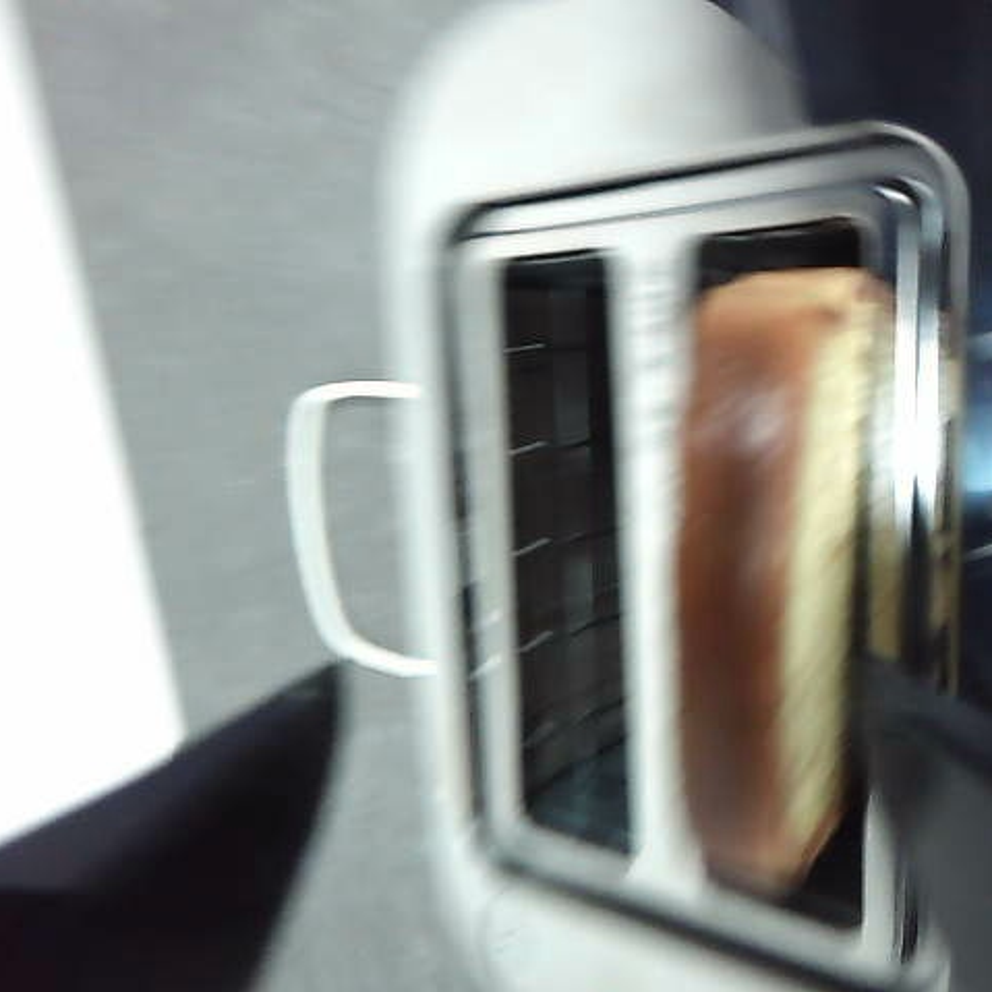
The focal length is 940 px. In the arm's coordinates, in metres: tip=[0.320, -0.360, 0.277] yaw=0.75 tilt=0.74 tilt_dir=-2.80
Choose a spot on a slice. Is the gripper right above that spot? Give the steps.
Slice: at (773, 582)
Where the gripper would land: (731, 676)
Offset right in the image: about 0.007 m
Offset up in the image: about 0.014 m
Image right, in the arm's axes = (cos(yaw), sin(yaw)) = (cos(0.75), sin(0.75)) = (0.732, 0.682)
Image up, in the arm's axes = (-sin(yaw), cos(yaw)) = (-0.682, 0.732)
Move = offset right * image right + offset up * image up = 0.007 * (0.732, 0.682) + 0.014 * (-0.682, 0.732) = (-0.004, 0.015) m
New position = tip + move = (0.320, -0.360) + (-0.004, 0.015) = (0.316, -0.345) m
Distance to move = sqrt((-0.004)^2 + 0.015^2) = 0.016 m
Lined up (within 0.02 m)? 0.016 < 0.02, so yes
